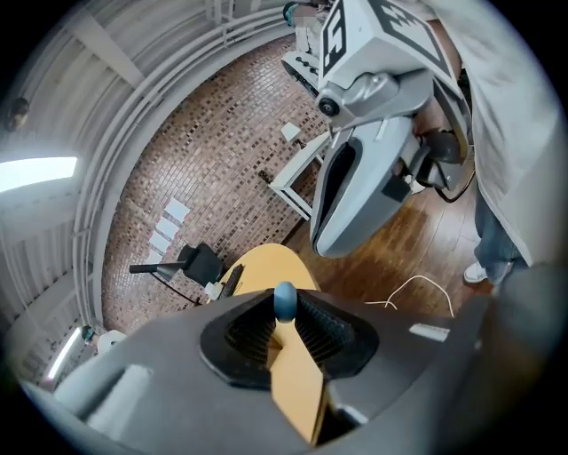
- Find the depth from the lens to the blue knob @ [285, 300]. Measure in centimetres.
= 9.6
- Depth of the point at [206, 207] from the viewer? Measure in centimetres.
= 156.4
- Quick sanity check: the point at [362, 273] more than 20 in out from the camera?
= Yes
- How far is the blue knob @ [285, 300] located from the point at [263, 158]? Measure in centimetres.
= 178.6
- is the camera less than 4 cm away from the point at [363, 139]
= No
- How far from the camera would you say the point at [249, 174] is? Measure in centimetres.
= 161.6
